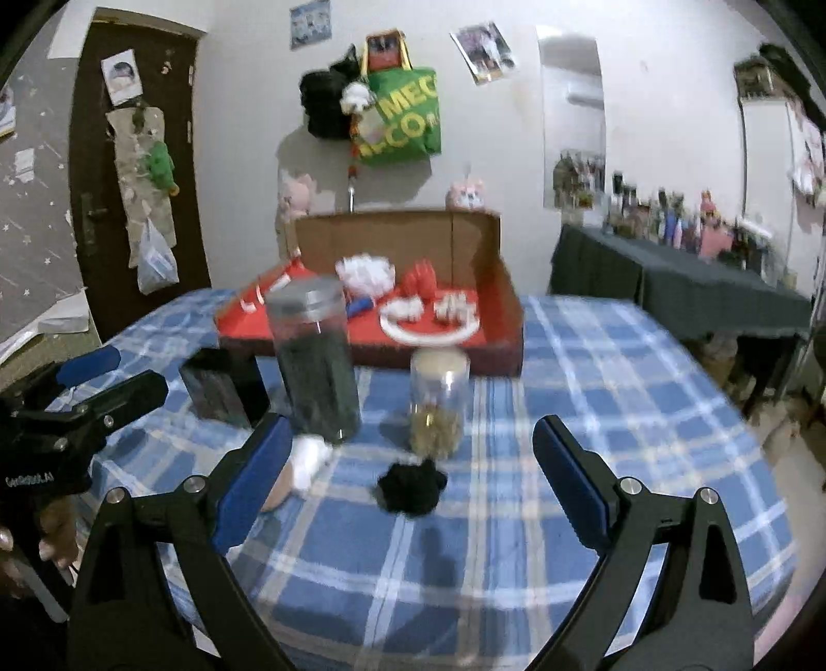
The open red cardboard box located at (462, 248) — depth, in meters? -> 0.516 metres
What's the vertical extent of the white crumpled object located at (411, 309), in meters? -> 0.020 metres
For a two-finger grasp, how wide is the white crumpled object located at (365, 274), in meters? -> 0.094 metres
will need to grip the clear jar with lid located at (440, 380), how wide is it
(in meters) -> 0.039 metres
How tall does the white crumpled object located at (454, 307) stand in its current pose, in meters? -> 0.030 metres
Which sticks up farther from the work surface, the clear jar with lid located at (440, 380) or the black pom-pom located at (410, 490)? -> the clear jar with lid
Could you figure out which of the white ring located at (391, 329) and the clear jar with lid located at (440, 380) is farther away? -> the white ring
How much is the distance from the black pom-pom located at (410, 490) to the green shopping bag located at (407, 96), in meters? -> 1.193 metres
